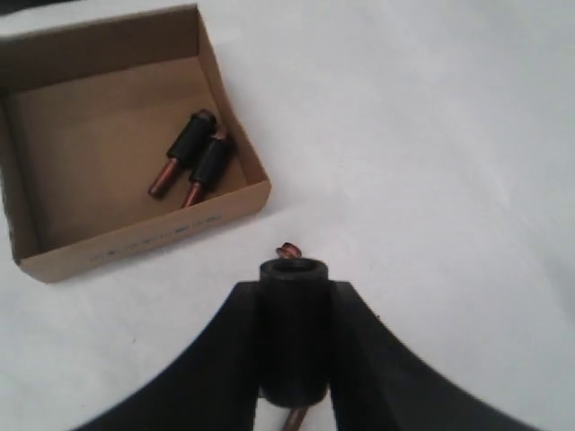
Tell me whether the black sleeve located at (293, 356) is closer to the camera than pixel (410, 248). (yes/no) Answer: Yes
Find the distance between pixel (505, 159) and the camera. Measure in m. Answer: Around 0.38 meters
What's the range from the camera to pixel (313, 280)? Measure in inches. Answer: Around 4 inches
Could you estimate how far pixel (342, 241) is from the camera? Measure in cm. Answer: Around 33 centimeters
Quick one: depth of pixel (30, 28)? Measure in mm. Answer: Around 340 millimeters
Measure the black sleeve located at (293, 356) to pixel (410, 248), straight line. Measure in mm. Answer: Around 255 millimeters
